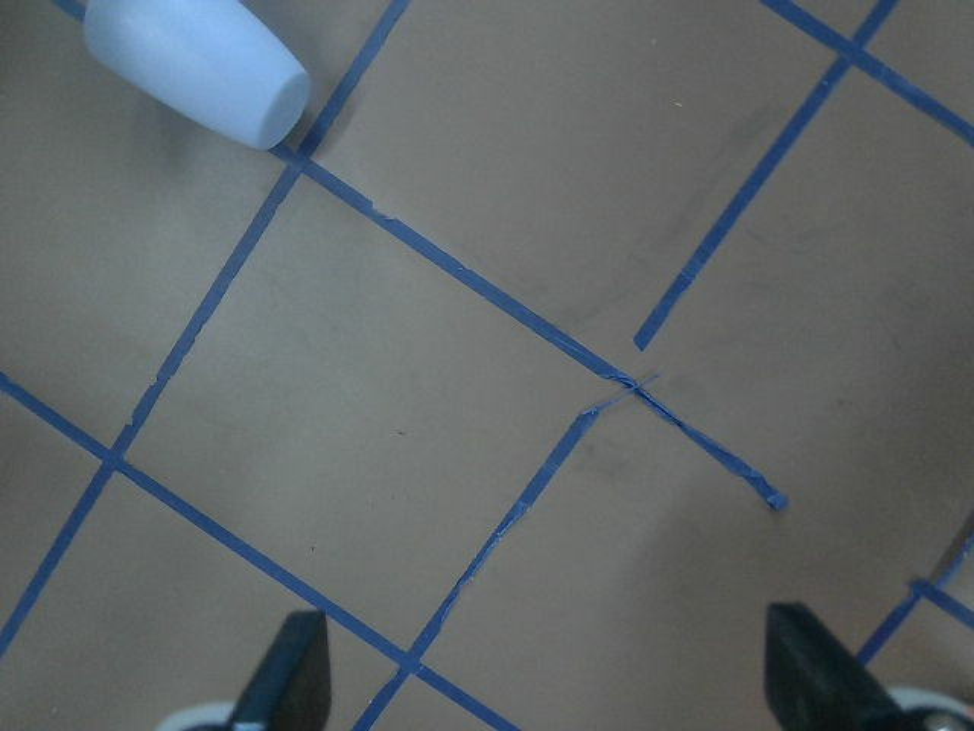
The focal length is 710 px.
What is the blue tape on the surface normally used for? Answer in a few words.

Marking or masking surfaces

does the tool need to go right to center on the cup seen at (198, 69)

no

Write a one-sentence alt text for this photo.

A pale blue cup-like object lies on a grey-brown surface marked with a grid of worn blue tape, with dark gripper fingers blurred at the bottom.

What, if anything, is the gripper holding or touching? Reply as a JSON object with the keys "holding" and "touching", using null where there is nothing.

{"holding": null, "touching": null}

How much more must the gripper move forward for its fingers to be level with the cup seen at (198, 69)?

246 millimetres

